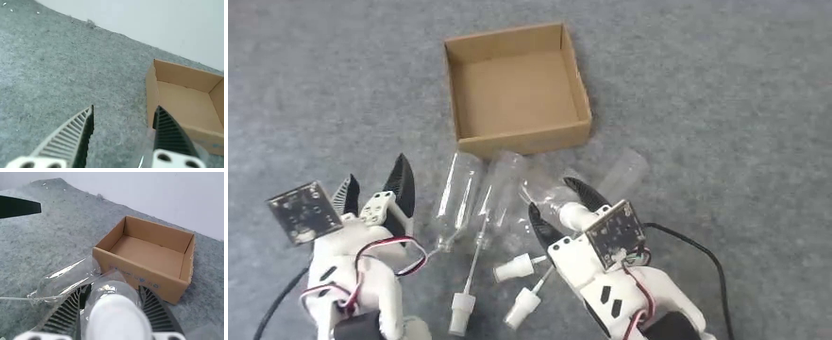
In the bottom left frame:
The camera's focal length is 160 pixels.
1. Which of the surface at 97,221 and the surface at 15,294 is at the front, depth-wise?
the surface at 15,294
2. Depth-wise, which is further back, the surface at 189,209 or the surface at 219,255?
the surface at 189,209
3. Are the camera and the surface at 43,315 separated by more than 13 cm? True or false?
true
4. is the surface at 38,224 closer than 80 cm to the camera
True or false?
true
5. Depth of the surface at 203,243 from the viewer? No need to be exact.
40 cm
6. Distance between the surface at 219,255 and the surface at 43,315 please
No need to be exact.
38 cm
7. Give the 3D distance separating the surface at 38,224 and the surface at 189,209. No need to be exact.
40 cm
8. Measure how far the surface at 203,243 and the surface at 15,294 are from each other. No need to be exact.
42 cm
